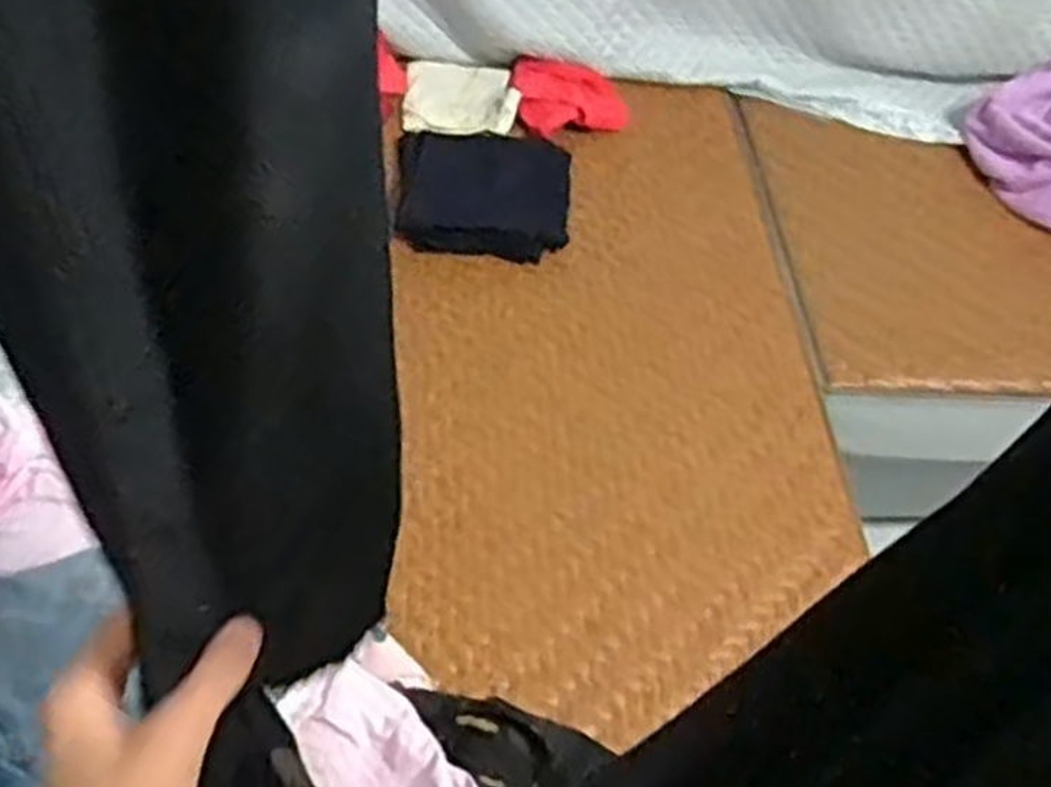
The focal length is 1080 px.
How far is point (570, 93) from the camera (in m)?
1.53
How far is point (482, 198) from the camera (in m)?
1.41
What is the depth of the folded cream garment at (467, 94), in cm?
155.4
